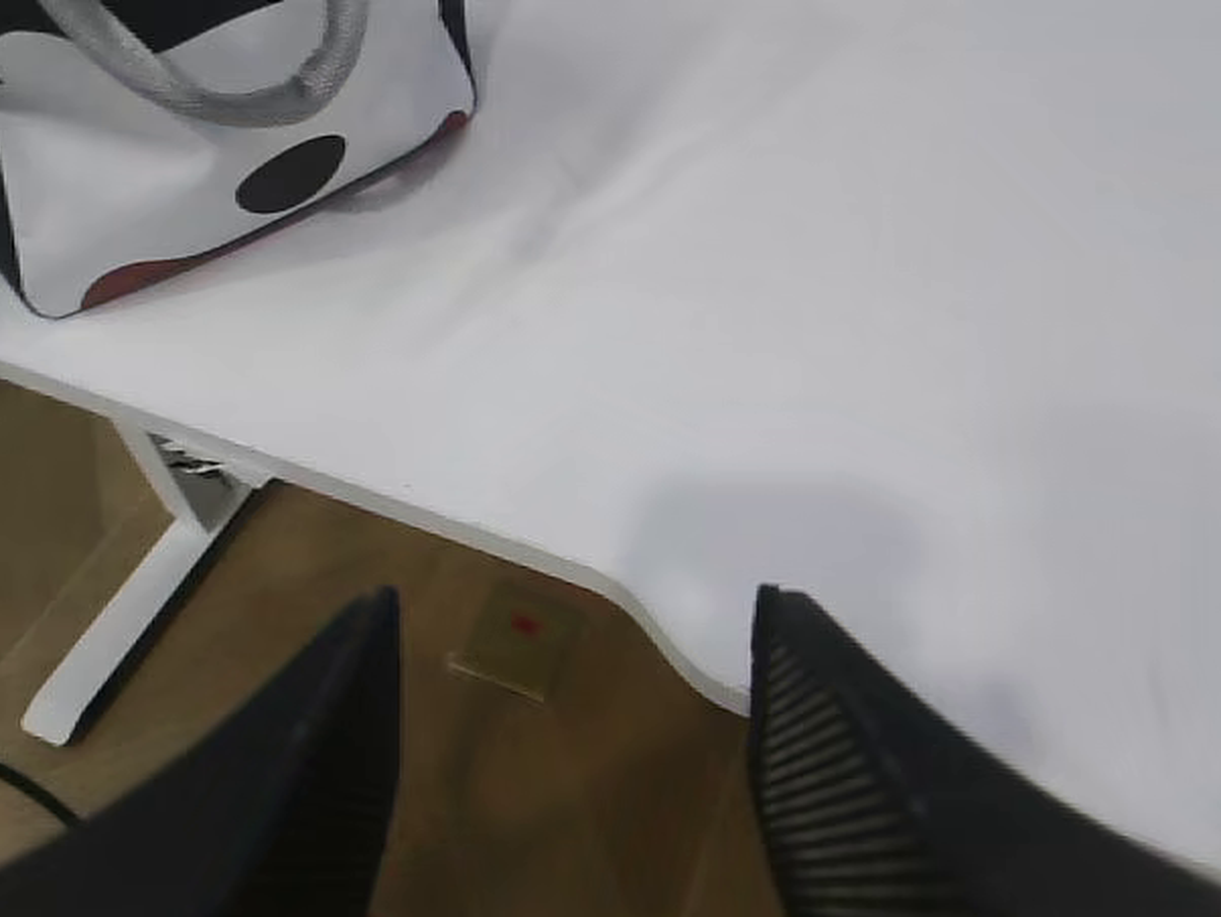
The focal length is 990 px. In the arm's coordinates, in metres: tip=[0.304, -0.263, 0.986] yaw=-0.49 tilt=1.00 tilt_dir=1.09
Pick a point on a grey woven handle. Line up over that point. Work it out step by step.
Grey woven handle: at (86, 31)
Spot straight below the gripper: (574, 914)
Error right in the picture ~ -0.154 m
Error up in the picture ~ 0.251 m
Picture right, in the arm's axes = (cos(yaw), sin(yaw)) = (cos(-0.49), sin(-0.49)) = (0.882, -0.471)
Picture up, in the arm's axes = (-sin(yaw), cos(yaw)) = (0.471, 0.882)
Move = error right * picture right + error up * picture up = -0.154 * (0.882, -0.471) + 0.251 * (0.471, 0.882) = (-0.018, 0.294) m
Goal = tip + move = (0.304, -0.263) + (-0.018, 0.294) = (0.286, 0.031) m
Length of the move = sqrt((-0.018)**2 + 0.294**2) = 0.295 m
Lined up already (within 0.02 m)? 0.295 >= 0.02, so no
